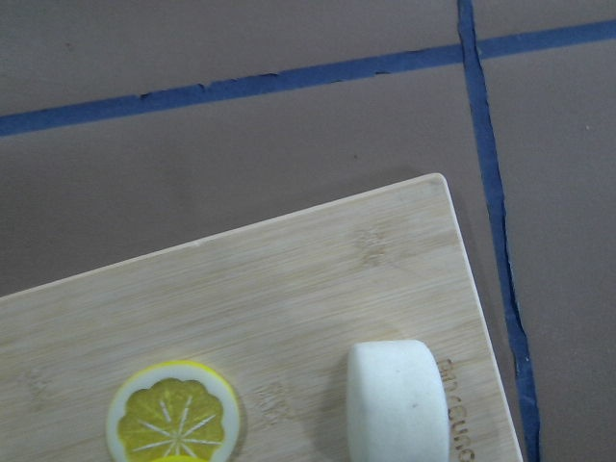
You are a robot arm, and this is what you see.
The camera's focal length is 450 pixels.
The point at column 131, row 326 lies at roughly 203 millimeters from the camera.
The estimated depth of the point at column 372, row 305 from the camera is 208 millimeters.
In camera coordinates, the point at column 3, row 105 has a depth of 215 millimeters.
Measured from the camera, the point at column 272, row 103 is 222 millimeters away.
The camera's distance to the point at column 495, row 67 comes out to 228 millimeters.
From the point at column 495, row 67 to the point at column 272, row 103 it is 115 millimeters.
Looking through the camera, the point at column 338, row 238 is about 208 millimeters away.
